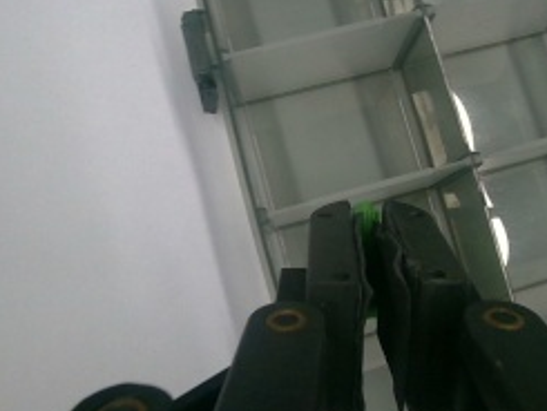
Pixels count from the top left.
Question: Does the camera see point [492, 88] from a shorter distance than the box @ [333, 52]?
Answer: No.

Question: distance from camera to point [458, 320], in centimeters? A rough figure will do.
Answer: Approximately 7 cm.

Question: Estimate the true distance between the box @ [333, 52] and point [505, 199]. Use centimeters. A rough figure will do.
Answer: Approximately 9 cm.

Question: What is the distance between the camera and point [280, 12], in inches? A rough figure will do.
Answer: Approximately 7 in.

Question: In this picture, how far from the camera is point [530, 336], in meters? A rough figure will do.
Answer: Approximately 0.06 m.

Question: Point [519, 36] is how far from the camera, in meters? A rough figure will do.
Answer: Approximately 0.18 m.

